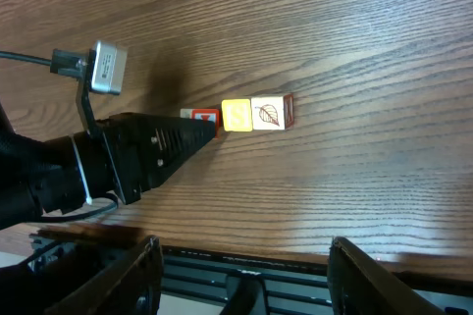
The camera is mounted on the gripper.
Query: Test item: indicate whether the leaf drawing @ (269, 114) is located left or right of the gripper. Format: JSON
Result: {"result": "right"}
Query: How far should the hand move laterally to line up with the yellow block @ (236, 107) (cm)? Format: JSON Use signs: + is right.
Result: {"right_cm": -0.8}
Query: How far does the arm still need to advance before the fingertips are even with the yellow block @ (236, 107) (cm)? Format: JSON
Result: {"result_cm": 20.8}
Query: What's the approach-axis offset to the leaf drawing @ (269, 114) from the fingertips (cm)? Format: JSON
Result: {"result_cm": 19.5}
